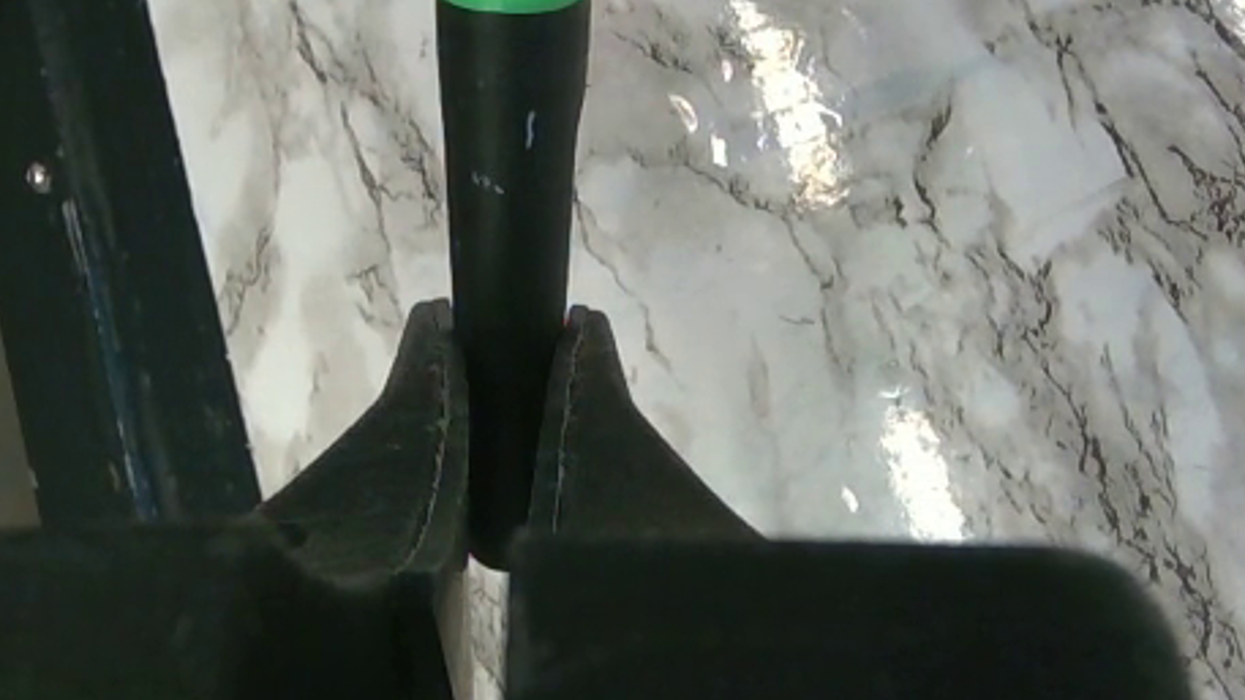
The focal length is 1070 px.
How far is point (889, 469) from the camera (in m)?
0.245
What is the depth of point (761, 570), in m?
0.033
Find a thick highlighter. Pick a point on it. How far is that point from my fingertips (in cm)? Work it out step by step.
Where the fingertips would meet: at (524, 335), depth ≈ 14.9 cm
Thick highlighter: at (513, 175), depth ≈ 11.5 cm
Ahead = object depth - fingertip depth = 11.5 - 14.9 = -3.4 cm
Right of the fingertips ≈ 0.0 cm
Down from the fingertips ≈ -2.2 cm
Total distance = √(ahead² + right² + down²) = √((-3.4)² + 0.0² + (-2.2)²) = 4.0 cm
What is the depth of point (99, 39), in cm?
38.9
